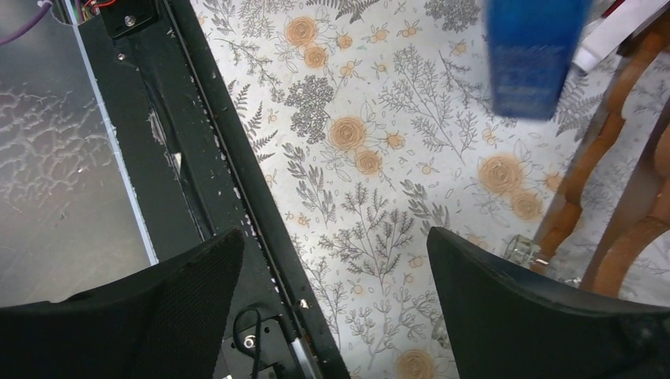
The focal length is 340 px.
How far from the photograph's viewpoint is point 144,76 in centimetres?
44.0

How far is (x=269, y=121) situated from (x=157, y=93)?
0.513 feet

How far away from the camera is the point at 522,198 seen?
14.05 inches

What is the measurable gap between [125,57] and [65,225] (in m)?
0.23

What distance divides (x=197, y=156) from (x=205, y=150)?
11mm

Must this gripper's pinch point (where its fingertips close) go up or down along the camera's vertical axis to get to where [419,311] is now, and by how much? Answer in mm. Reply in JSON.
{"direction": "down", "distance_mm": 104}

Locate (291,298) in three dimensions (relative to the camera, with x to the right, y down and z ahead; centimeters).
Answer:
(-5.1, 11.6, 37.7)

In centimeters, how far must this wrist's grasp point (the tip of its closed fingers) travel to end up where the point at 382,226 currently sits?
22.7

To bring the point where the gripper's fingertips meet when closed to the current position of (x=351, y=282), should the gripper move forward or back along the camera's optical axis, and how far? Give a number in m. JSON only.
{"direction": "forward", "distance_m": 0.216}

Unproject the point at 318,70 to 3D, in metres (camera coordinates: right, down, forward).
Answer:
(-0.023, -0.148, 0.410)

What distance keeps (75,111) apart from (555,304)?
556mm

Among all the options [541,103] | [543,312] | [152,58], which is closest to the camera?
[543,312]

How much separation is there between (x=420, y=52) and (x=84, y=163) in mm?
439

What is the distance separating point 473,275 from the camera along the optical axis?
0.333 ft

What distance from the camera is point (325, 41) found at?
0.42 metres

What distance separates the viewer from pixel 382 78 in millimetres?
398

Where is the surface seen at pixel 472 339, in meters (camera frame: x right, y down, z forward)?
(0.041, 0.045, 0.104)

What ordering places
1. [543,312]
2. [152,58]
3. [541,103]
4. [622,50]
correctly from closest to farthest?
1. [543,312]
2. [541,103]
3. [622,50]
4. [152,58]

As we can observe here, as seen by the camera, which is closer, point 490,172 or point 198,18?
point 490,172

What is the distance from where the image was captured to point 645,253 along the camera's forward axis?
33.4cm

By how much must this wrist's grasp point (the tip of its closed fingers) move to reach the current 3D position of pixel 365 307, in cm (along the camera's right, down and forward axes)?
(2.9, 10.2, 21.0)

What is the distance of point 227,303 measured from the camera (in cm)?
12.9

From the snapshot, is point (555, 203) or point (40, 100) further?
point (40, 100)

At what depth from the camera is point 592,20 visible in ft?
1.20

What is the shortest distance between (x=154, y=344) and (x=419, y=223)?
315mm

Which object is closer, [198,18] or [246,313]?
[246,313]

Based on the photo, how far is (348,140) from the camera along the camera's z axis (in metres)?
0.39
